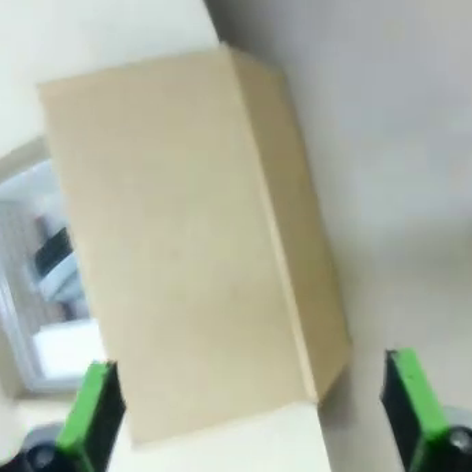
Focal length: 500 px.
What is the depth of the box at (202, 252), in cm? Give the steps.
True size ≈ 24.4 cm
Edge pixels: (154, 60), (243, 415)
Size in the image = √((243 - 154)² + (415 - 60)²) = 366 px
Depth = focal length × true size / size in the image = 500 × 24.4 / 366 = 33.3 cm
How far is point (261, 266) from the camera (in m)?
0.311
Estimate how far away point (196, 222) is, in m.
0.316
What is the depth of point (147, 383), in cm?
32.0
